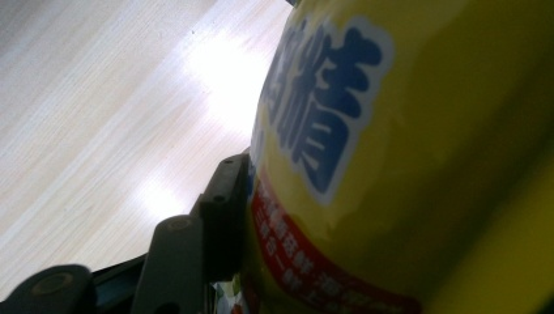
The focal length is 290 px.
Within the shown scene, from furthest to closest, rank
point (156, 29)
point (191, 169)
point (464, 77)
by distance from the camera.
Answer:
point (191, 169) > point (156, 29) > point (464, 77)

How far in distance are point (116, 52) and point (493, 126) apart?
8.59 inches

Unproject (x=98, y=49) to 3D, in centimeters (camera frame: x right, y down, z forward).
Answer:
(-11.5, -7.0, 18.3)

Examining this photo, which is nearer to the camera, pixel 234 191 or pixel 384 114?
pixel 384 114

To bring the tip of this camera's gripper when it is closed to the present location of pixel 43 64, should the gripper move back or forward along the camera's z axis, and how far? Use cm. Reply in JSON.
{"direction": "forward", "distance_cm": 5.3}

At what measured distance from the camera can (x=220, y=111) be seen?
0.305 m

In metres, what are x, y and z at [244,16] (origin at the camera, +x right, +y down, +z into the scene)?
(-0.028, -0.125, 0.252)

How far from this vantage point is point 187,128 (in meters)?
0.287

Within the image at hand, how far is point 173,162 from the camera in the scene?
0.310 metres

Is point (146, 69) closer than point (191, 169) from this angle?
Yes

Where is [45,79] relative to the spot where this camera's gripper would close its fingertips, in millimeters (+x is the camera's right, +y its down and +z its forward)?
(-150, -54, 60)

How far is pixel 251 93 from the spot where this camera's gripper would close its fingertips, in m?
0.224

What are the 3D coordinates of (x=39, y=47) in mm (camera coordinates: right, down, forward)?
(-132, -61, 157)

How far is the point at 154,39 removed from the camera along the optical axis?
0.208 m

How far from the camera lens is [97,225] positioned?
0.970 feet

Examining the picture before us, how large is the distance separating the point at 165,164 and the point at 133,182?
0.035 metres

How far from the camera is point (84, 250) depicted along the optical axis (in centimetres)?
30.9

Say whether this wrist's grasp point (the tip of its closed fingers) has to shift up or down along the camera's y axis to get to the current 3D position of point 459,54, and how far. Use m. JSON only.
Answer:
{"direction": "up", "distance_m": 0.023}

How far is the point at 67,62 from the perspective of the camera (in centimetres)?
17.4

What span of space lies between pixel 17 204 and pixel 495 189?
0.304m

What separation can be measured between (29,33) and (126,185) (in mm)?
167

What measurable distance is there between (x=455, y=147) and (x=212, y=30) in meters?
0.232

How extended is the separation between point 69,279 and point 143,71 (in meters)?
0.192

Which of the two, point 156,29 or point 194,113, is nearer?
point 156,29

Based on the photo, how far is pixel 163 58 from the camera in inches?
8.75

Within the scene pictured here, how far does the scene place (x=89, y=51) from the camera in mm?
180

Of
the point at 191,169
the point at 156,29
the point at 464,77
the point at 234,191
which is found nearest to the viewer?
the point at 464,77
